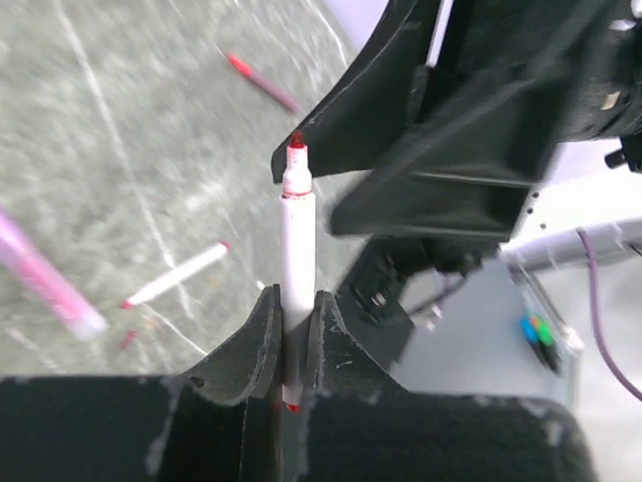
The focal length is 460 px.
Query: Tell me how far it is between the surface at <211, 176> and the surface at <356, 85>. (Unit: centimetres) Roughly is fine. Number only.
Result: 28
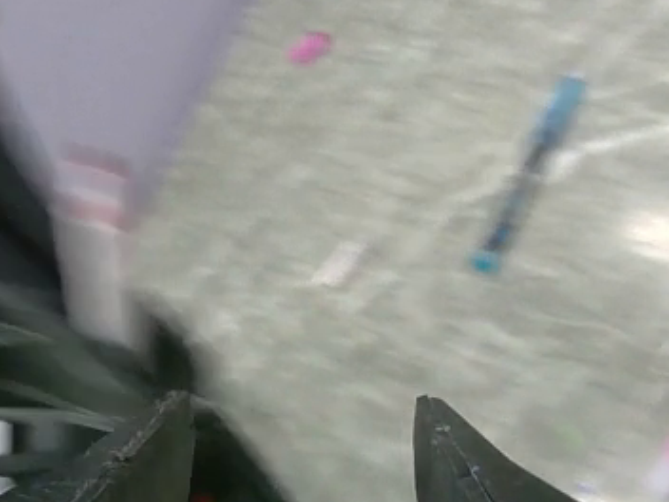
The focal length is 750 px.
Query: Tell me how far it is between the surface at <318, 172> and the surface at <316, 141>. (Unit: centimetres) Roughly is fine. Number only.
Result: 3
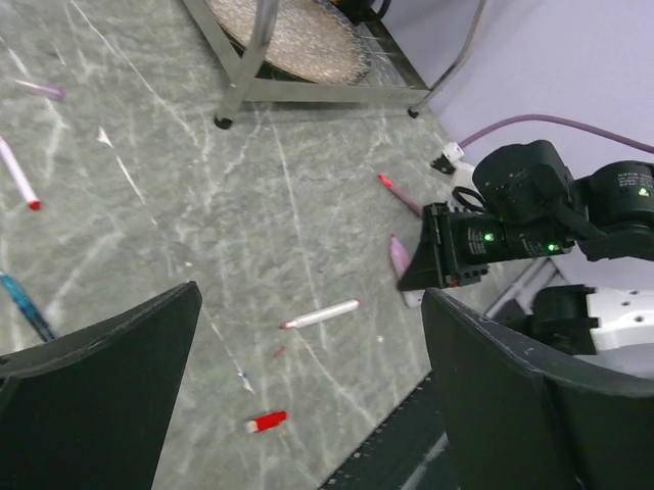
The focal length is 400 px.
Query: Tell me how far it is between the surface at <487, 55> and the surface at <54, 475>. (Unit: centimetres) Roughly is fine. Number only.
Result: 84
